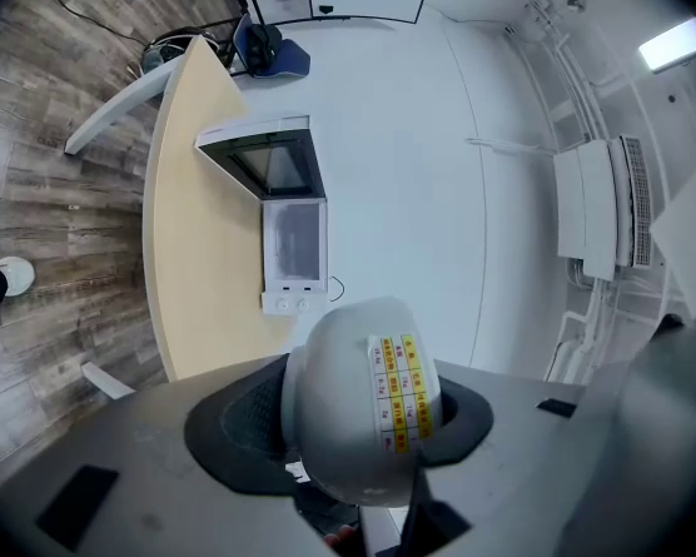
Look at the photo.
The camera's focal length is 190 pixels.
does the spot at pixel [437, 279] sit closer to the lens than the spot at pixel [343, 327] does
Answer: No
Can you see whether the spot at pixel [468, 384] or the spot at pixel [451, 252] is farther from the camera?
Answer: spot at pixel [451, 252]
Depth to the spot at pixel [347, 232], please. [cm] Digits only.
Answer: 113.7
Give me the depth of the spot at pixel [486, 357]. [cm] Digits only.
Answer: 137.7
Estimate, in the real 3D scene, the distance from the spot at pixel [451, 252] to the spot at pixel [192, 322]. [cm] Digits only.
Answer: 136.7
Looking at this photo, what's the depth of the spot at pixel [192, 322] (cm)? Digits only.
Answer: 29.5
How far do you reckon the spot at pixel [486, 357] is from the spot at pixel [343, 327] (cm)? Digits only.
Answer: 185.7
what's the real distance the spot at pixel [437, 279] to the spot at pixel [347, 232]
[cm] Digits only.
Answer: 68.2
